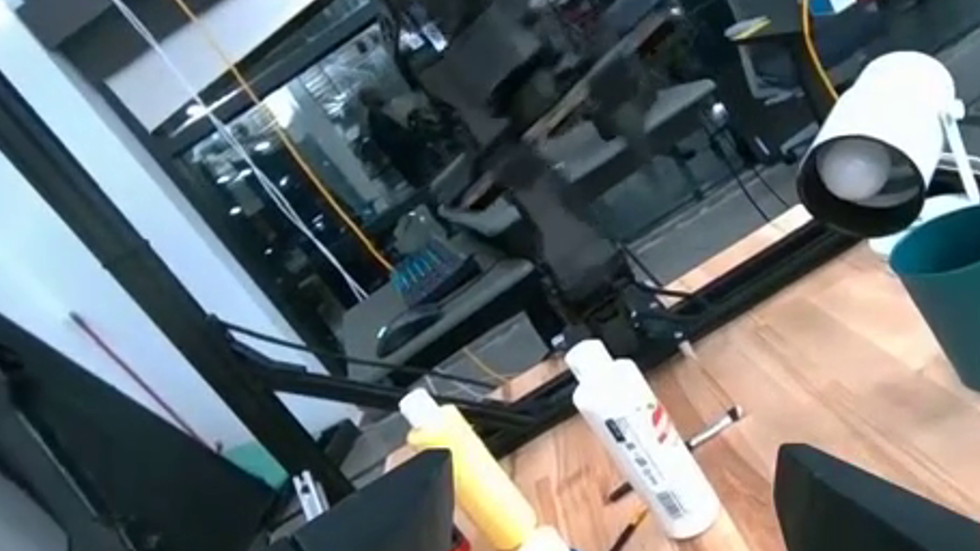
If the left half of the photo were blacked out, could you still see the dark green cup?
yes
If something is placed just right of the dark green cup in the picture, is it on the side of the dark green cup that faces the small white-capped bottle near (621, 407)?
no
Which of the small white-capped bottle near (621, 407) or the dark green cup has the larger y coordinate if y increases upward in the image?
the dark green cup
